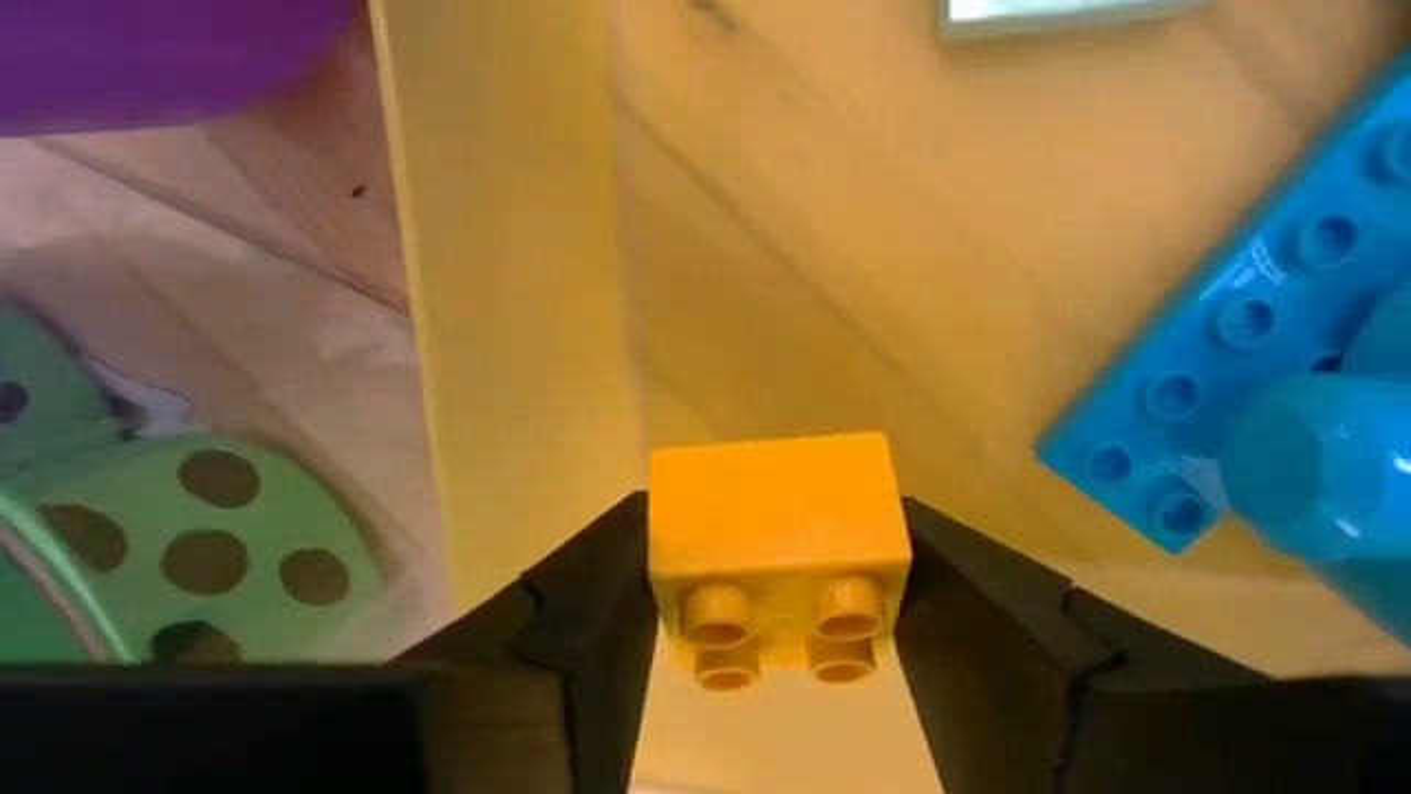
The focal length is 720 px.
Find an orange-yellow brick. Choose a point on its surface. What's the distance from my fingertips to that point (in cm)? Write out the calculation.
Where the fingertips would meet: pixel (776, 521), depth ≈ 10.9 cm
Orange-yellow brick: pixel (777, 537), depth ≈ 8.6 cm
Forward = object depth − fingertip depth = 8.6 − 10.9 = -2.3 cm
Right of the fingertips ≈ -0.2 cm
Down from the fingertips ≈ -0.2 cm
Straight-line distance = √(forward² + right² + down²) = √((-2.3)² + (-0.2)² + (-0.2)²) = 2.3 cm
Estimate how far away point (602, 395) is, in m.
0.16
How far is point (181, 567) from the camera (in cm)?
14.7
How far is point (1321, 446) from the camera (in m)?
0.10
